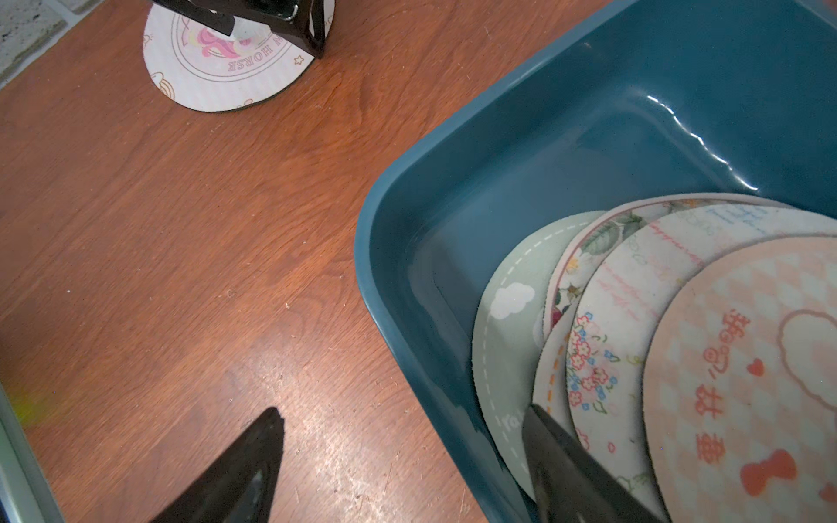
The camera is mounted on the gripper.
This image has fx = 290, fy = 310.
The straight-line distance between the gripper tips and the coaster at column 739, row 387 is 6.2 inches.
